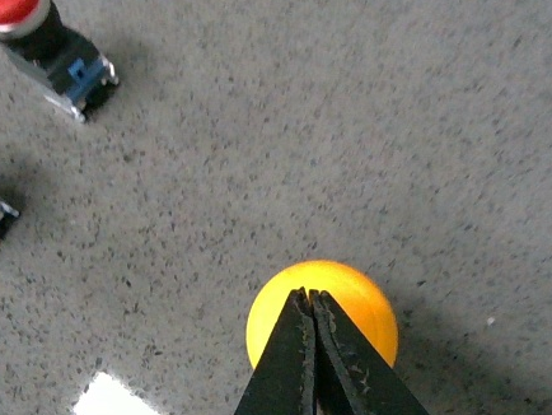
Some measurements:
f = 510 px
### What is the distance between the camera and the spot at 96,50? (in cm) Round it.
24 centimeters

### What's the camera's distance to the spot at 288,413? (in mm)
67 millimeters

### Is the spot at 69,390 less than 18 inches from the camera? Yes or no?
yes

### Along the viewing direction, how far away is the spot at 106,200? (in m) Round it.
0.24 meters

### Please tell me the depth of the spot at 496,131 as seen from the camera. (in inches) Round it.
9 inches

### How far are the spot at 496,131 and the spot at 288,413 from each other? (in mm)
202 millimeters

